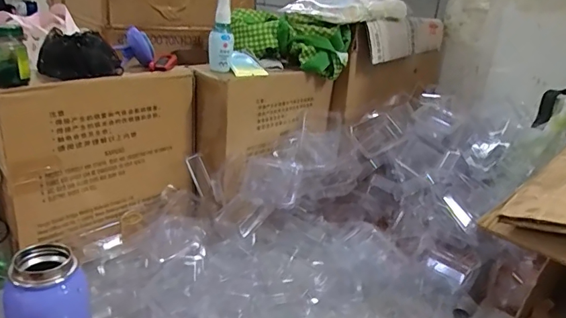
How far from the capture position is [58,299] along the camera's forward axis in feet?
1.375

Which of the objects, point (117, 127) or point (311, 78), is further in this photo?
point (311, 78)

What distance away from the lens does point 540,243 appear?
48.1cm

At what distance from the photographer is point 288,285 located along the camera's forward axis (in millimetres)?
628

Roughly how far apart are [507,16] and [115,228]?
2.955 feet

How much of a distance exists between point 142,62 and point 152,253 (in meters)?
0.314

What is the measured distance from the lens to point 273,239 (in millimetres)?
735

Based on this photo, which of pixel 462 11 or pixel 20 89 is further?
pixel 462 11

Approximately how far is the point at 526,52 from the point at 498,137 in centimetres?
24.4

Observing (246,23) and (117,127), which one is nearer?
(117,127)

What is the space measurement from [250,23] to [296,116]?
0.190m

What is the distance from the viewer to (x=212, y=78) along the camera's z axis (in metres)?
0.708

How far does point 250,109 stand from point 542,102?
1.885 ft

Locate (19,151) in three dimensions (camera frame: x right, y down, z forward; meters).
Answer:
(-0.323, -0.009, 0.545)

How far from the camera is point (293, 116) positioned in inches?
32.61

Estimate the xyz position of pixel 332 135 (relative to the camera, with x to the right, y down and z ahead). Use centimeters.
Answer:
(8.5, -4.0, 77.6)

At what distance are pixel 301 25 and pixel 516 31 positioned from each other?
494 millimetres

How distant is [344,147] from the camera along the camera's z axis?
2.560ft

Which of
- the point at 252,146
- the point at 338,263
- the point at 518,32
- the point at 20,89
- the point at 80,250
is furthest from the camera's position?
the point at 518,32

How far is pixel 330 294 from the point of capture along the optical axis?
24.80 inches

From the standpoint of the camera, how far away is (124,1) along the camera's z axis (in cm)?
85.7

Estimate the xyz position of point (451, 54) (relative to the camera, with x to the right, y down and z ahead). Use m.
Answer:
(0.406, -0.253, 1.077)

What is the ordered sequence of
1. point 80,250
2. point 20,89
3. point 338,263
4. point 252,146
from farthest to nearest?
point 252,146 > point 338,263 > point 80,250 > point 20,89
